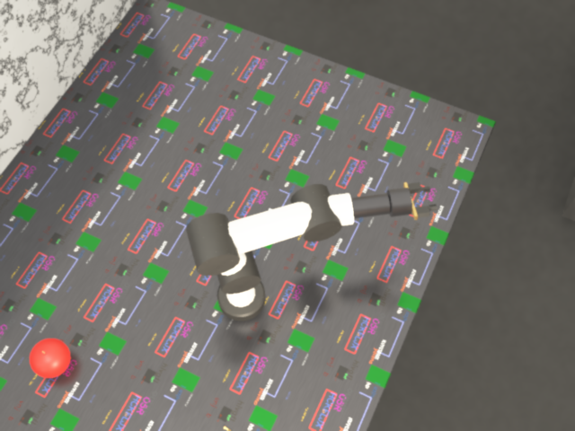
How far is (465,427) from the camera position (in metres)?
1.989

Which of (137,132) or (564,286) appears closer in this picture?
(137,132)

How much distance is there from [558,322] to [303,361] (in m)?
1.042

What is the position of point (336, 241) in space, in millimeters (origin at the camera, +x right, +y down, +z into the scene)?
(114, 60, 1602)

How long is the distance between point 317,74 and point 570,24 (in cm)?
139.0

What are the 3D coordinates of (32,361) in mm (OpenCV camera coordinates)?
(-522, 299, 1411)

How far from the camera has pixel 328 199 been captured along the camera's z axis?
1352 millimetres

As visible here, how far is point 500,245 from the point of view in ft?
7.399

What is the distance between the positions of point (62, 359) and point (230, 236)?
47.8 centimetres

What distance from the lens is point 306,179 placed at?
5.512ft

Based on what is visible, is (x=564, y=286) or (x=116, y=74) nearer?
(x=116, y=74)

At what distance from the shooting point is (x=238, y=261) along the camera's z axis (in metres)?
1.252

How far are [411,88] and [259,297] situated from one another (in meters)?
1.342

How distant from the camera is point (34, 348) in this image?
1.421 meters

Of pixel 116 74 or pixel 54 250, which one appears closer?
pixel 54 250

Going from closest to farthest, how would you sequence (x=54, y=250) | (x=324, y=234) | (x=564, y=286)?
(x=324, y=234) < (x=54, y=250) < (x=564, y=286)

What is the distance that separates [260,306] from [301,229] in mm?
257

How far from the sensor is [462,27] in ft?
8.820

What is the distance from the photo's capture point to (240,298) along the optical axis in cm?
144.8

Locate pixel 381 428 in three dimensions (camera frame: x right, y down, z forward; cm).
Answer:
(27.1, 61.7, 199.0)

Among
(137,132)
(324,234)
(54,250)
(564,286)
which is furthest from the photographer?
(564,286)

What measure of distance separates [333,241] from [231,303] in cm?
28.6

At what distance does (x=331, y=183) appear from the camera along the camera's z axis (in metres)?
1.673
